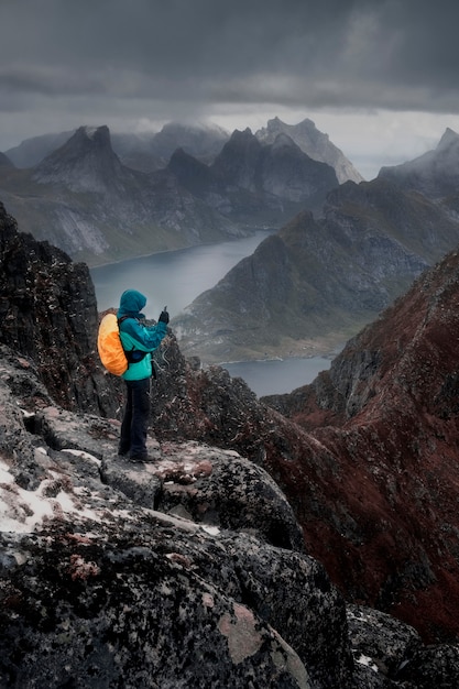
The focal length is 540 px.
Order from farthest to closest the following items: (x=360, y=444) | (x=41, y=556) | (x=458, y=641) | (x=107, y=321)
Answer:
(x=360, y=444) > (x=458, y=641) > (x=107, y=321) > (x=41, y=556)

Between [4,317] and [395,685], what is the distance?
27.5 metres

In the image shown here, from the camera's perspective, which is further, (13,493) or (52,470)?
(52,470)

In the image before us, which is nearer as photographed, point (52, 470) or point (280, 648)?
point (280, 648)

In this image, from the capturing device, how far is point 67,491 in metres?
12.1

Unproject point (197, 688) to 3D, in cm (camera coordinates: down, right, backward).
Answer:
(573, -53, -906)

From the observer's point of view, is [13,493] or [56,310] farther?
[56,310]

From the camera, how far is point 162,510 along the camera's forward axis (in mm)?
15531

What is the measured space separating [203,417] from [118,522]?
3597 centimetres

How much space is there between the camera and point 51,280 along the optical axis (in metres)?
45.1

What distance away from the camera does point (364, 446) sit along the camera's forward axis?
56156 millimetres

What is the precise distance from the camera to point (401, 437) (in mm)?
60125

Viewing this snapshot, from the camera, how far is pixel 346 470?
1989 inches

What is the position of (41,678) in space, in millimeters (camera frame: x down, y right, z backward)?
(4789, -2698, -7797)

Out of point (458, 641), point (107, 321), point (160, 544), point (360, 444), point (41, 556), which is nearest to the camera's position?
point (41, 556)

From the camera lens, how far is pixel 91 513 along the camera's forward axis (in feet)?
37.6

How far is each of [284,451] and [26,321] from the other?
2331 centimetres

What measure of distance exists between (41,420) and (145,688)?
10877 millimetres

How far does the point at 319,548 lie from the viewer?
38531 mm

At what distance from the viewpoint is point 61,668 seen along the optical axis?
8000mm

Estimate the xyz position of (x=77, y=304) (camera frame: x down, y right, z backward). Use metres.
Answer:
(-3.38, -12.78, -45.75)

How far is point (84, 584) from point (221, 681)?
2933mm

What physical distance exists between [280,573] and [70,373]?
101 ft
